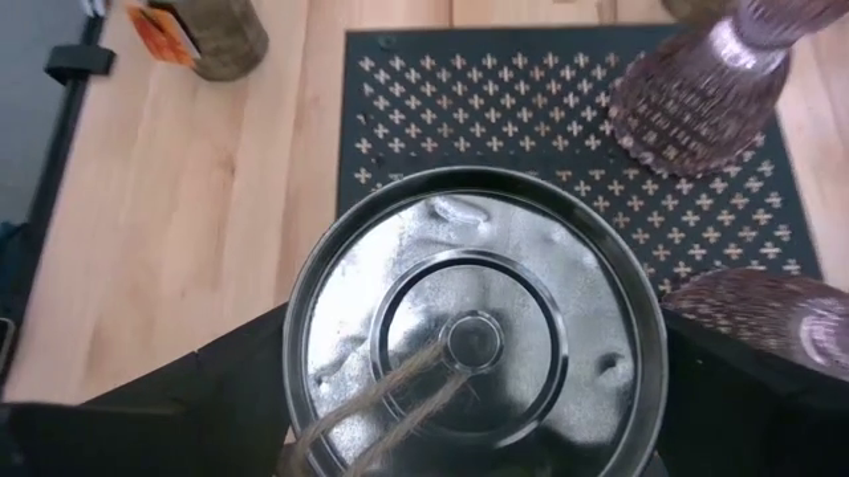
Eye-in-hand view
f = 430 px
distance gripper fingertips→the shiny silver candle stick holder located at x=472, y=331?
0.7 in
